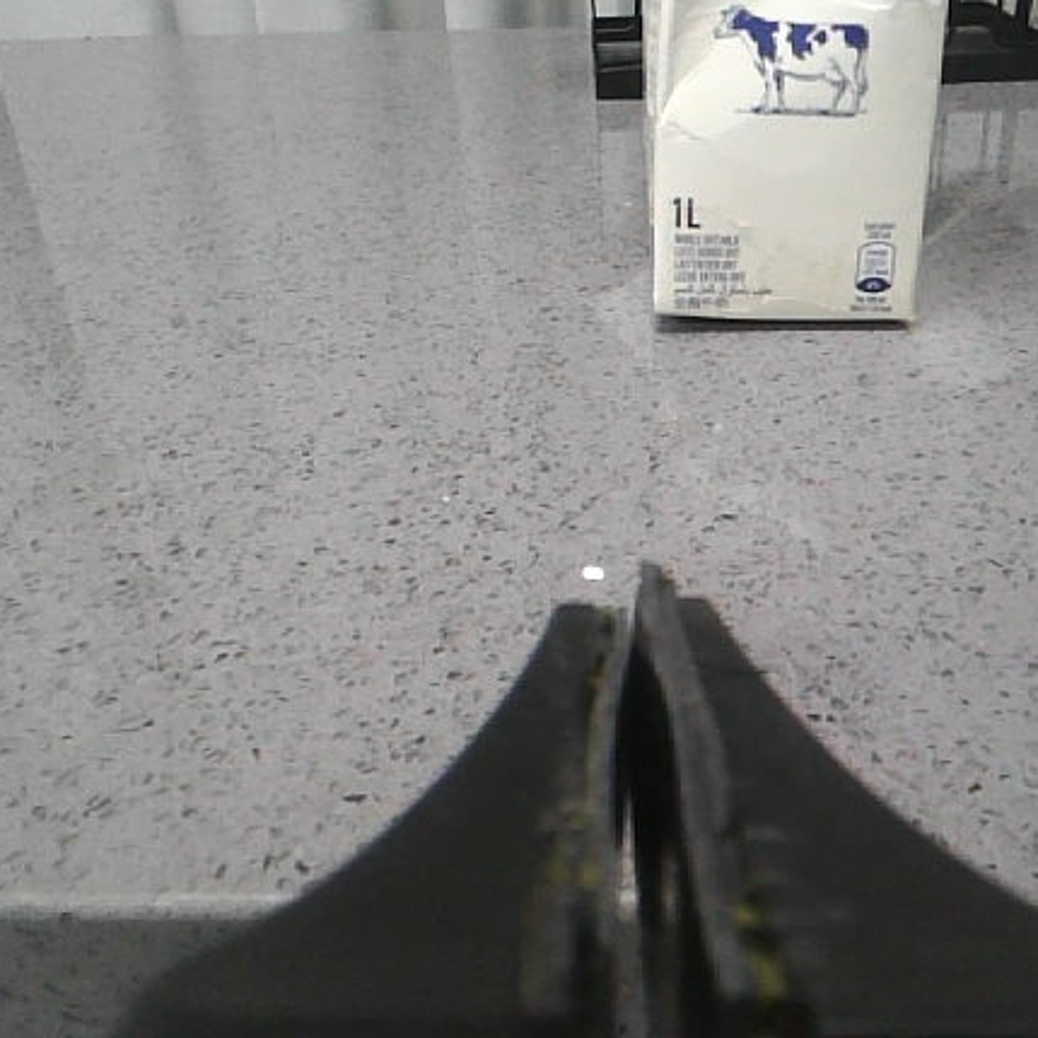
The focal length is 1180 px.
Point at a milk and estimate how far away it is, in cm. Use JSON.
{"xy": [790, 121], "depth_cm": 30.4}
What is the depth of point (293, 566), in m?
0.244
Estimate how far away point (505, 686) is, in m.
0.223
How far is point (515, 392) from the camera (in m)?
0.308
